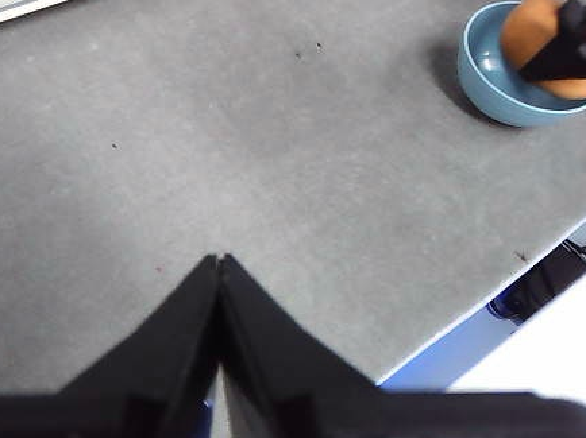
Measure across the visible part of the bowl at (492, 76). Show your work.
Real span: about 10.7 cm
Edge pixels: (467, 20), (551, 122)
Span in pixels = sqrt((551 - 467)^2 + (122 - 20)^2) = 132 px
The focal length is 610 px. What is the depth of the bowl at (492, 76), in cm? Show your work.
Distance from the camera = focal length * real span / span in pixels = 610 * 10.7 / 132 = 49.4 cm
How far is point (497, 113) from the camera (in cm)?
51.3
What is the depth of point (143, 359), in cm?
8.7
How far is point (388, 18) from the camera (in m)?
0.593
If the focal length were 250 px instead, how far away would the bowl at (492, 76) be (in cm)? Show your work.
Distance from the camera = focal length * real span / span in pixels = 250 * 10.7 / 132 = 20.3 cm
